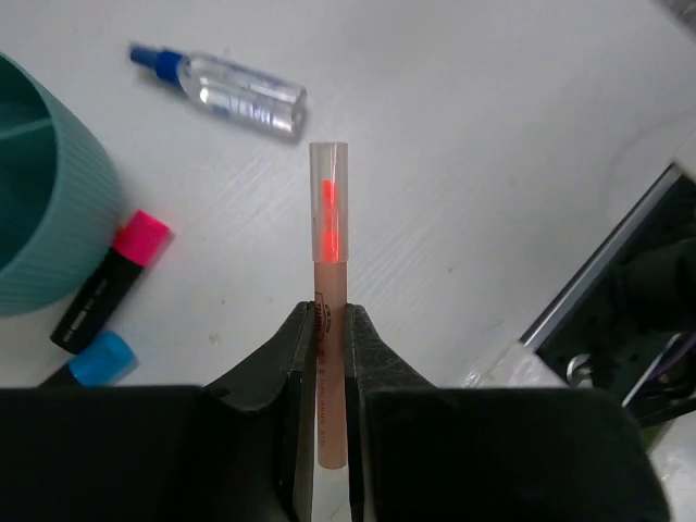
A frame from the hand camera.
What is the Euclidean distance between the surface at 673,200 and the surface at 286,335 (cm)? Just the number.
37.2

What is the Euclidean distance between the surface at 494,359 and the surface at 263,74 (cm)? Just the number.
26.7

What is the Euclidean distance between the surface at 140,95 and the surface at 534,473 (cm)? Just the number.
36.6

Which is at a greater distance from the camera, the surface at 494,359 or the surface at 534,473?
surface at 494,359

